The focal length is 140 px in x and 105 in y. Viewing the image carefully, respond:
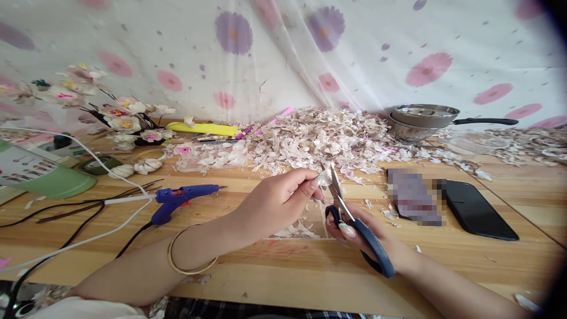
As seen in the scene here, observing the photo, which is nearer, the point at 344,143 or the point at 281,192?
the point at 281,192

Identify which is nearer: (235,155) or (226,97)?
(235,155)

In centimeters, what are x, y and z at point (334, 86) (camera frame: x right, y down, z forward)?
(14.3, -28.5, 40.2)

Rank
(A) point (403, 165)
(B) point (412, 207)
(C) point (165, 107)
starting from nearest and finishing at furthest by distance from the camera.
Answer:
(B) point (412, 207) < (A) point (403, 165) < (C) point (165, 107)

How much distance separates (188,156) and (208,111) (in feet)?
0.878

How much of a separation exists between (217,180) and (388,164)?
0.475 meters

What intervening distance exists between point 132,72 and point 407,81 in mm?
837

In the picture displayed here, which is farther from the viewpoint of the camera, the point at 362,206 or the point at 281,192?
the point at 362,206

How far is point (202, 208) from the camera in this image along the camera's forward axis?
302 mm

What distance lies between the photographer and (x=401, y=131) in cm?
45.6

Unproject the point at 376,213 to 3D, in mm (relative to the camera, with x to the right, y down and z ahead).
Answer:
(190, 147, 288)

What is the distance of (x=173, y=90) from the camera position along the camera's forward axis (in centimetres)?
47.9

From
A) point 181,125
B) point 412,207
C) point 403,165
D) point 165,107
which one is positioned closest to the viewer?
point 412,207

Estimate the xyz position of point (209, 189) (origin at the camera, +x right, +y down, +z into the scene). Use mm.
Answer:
(-159, 81, 292)

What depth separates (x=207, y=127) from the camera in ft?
1.656

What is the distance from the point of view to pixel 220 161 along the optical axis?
0.403 metres

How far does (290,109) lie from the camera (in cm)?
50.9

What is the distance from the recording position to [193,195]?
271 millimetres

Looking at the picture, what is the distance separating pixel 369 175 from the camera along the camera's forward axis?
367 mm

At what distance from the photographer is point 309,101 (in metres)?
0.489

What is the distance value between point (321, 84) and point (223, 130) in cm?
38.3

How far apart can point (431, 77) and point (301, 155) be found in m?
0.478

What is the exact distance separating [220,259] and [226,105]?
1.881ft
